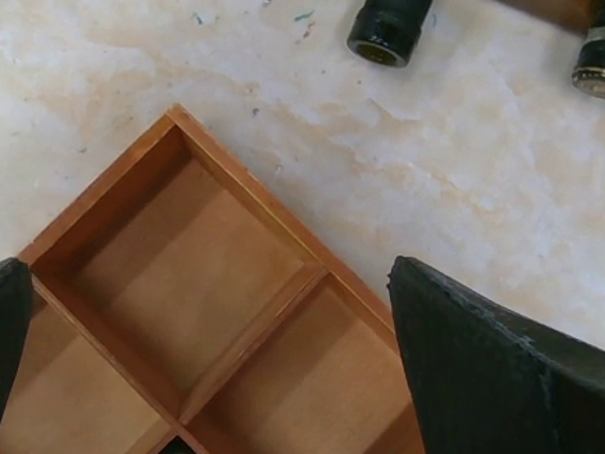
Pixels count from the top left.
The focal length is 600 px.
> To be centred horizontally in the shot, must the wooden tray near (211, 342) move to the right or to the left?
right
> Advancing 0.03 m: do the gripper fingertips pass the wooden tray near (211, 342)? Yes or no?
No.
